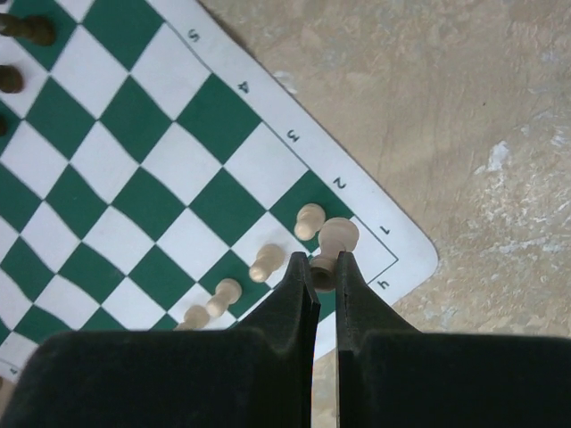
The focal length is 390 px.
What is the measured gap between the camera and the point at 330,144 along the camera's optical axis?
0.212m

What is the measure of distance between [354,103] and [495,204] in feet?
0.308

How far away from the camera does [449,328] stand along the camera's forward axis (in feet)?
0.747

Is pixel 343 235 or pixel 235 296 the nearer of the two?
pixel 343 235

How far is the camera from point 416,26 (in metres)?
0.184

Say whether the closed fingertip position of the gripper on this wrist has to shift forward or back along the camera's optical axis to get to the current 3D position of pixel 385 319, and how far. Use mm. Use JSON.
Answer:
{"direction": "back", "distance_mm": 69}

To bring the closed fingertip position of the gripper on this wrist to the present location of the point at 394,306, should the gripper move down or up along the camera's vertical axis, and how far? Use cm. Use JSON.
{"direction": "down", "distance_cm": 4.0}

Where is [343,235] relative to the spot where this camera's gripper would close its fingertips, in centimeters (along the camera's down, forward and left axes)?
(-0.9, 0.6, -0.8)

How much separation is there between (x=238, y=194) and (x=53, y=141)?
123mm

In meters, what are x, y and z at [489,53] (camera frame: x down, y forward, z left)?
(-0.078, 0.178, -0.099)

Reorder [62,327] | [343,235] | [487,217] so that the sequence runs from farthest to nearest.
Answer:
1. [62,327]
2. [487,217]
3. [343,235]

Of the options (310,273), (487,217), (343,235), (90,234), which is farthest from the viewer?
(90,234)

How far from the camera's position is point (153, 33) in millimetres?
220

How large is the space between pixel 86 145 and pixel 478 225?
0.238 metres

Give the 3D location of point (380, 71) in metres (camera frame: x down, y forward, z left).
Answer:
(-0.073, 0.194, -0.049)

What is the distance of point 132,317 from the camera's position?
289 millimetres

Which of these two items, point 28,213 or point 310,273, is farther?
point 28,213

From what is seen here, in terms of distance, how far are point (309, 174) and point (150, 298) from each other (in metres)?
0.146

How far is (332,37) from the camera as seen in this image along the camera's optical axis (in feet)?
0.643

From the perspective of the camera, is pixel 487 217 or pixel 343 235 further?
pixel 487 217

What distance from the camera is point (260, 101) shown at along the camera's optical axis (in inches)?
8.47

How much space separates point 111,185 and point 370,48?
177 millimetres

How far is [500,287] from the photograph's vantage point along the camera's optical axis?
0.695ft

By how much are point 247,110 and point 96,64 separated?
9.2 centimetres

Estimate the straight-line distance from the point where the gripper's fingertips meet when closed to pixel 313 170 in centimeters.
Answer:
8.2

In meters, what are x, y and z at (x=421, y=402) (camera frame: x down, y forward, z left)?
(0.015, 0.029, -0.011)

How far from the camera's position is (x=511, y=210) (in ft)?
0.648
